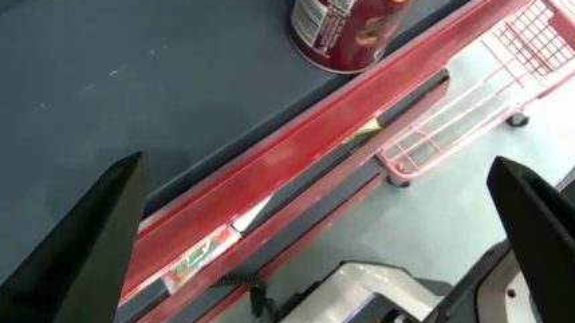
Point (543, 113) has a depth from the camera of 160.8 centimeters.
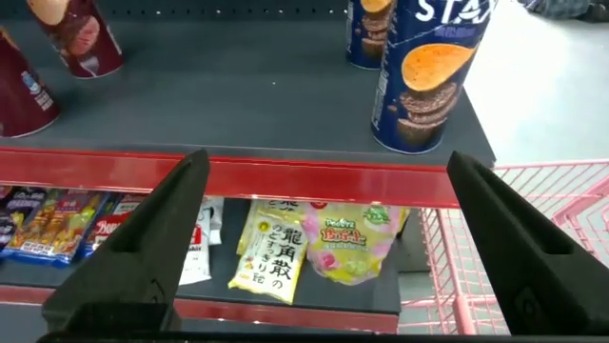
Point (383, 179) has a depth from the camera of 27.9 centimeters.
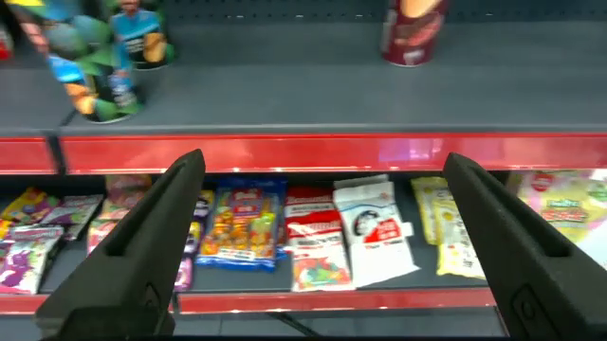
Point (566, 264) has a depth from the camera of 7.6 centimeters.
